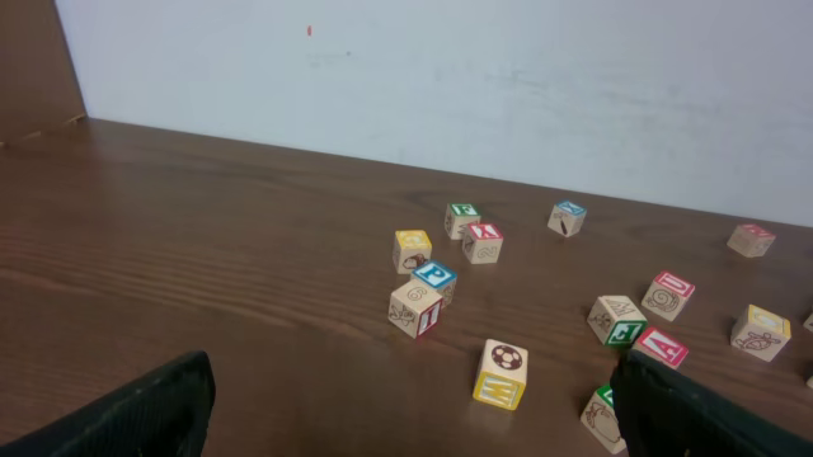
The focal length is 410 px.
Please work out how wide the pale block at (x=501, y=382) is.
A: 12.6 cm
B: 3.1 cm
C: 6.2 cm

B: 3.1 cm

